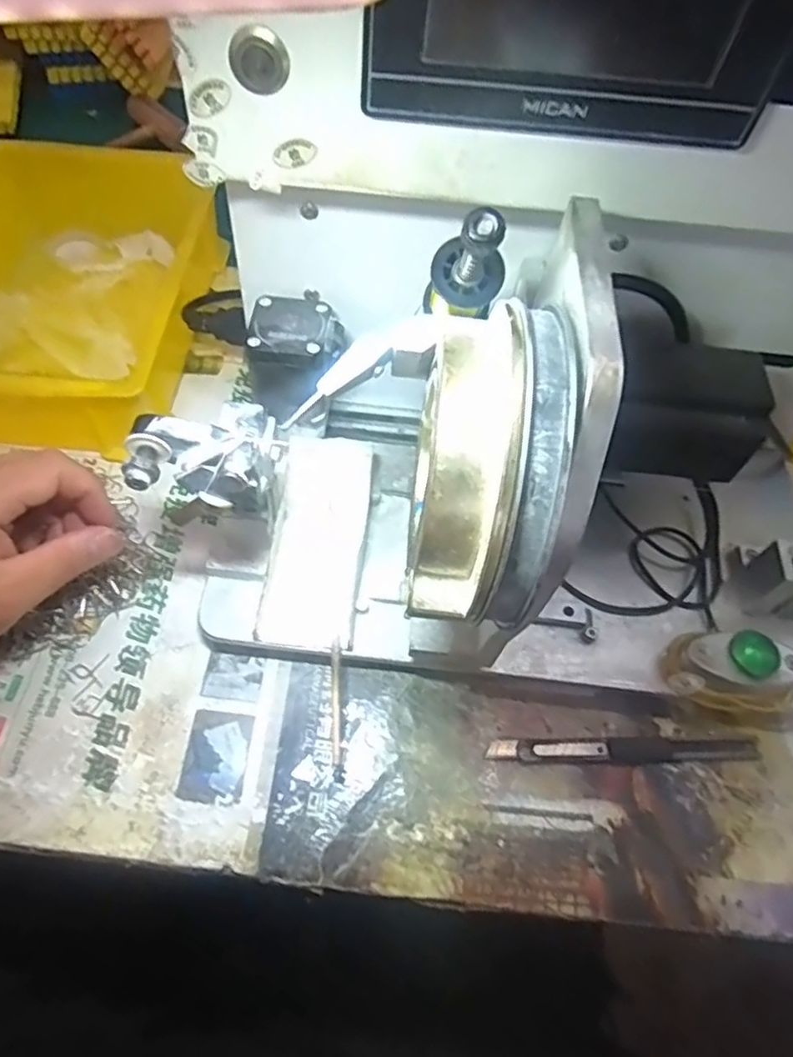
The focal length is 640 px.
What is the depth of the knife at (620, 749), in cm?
33.6
